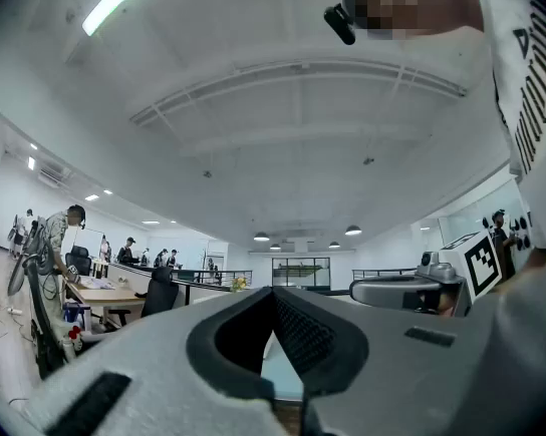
Prompt: Please give distance of the surface at x=205, y=157 from the surface at x=389, y=136.
Options: 4.0 m | 7.5 m
Response: 4.0 m

Prompt: Work out how far the surface at x=229, y=176 is from the surface at x=140, y=158.
Options: 5.4 m | 3.4 m | 8.7 m | 2.1 m
Response: 2.1 m

Prompt: Judging by depth only, is the surface at x=185, y=160 nearer to the viewer than the surface at x=389, y=136?
Options: No | Yes
Response: No

Prompt: between the surface at x=162, y=145 and the surface at x=269, y=179 which is further from camera
Options: the surface at x=269, y=179 | the surface at x=162, y=145
Response: the surface at x=269, y=179

Prompt: Let me check the distance from the surface at x=185, y=160 to the surface at x=162, y=145.
Options: 0.7 m | 0.4 m | 1.1 m
Response: 0.7 m

